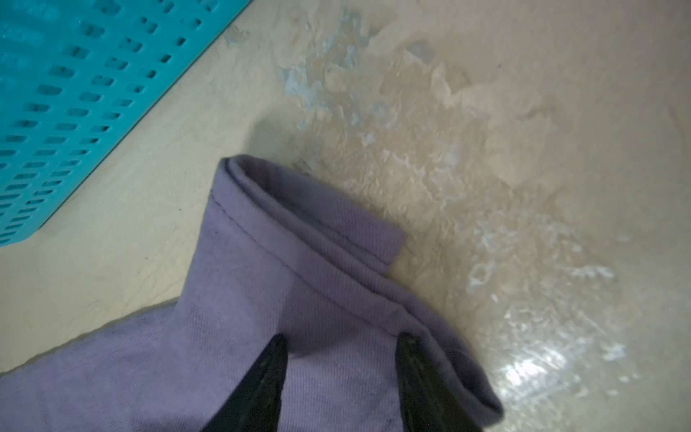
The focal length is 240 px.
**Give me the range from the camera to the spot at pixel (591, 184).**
7.9 centimetres

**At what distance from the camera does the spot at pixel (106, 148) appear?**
14.4 centimetres

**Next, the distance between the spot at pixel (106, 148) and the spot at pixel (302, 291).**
14.7 centimetres

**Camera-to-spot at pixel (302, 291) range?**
9.8 centimetres

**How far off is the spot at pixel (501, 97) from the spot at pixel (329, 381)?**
12.1 centimetres

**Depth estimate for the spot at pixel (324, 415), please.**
10.4 centimetres

